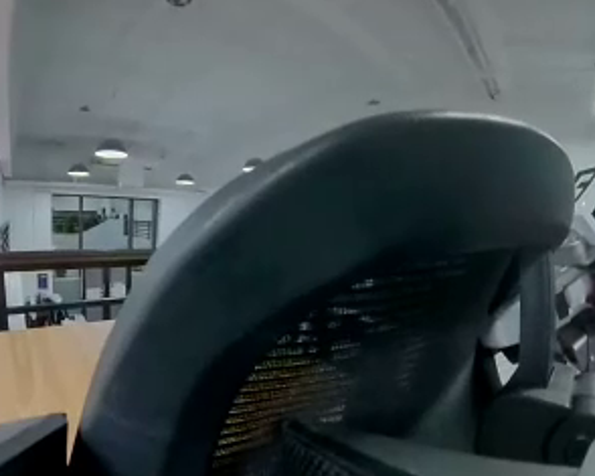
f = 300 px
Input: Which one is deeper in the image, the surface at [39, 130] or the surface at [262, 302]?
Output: That's the surface at [39, 130].
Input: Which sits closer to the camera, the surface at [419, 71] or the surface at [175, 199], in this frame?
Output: That's the surface at [419, 71].
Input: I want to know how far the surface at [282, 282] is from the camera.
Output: 0.3 ft, roughly.
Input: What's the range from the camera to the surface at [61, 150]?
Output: Estimated at 20.5 ft.
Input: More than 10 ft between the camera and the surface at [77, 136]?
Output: Yes
